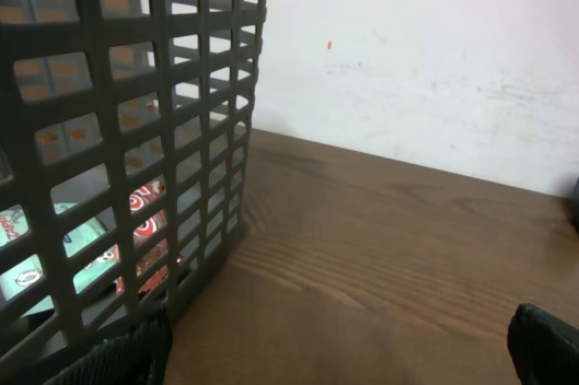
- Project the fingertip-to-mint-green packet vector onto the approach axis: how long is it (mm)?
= 166
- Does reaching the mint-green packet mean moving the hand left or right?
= left
